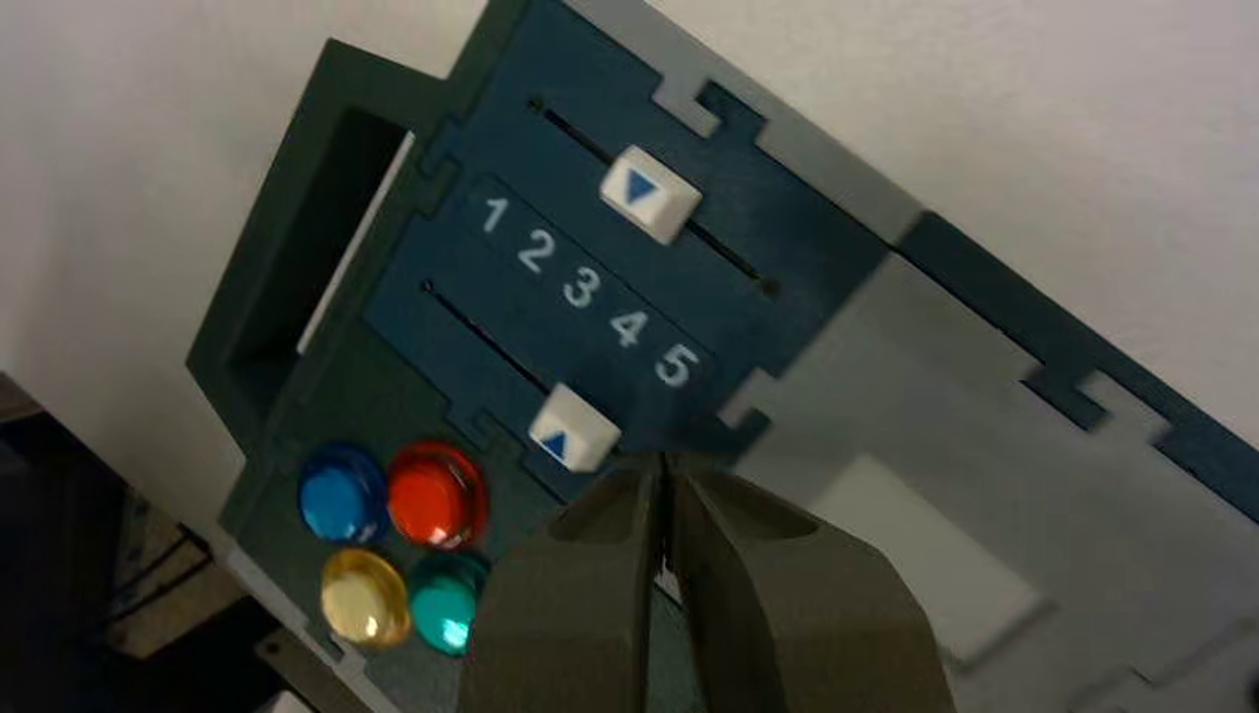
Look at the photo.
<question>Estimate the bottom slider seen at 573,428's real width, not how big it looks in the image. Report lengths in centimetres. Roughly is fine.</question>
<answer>It's about 2 centimetres across.</answer>
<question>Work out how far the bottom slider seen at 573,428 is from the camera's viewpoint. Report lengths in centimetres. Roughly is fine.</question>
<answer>15 centimetres.</answer>
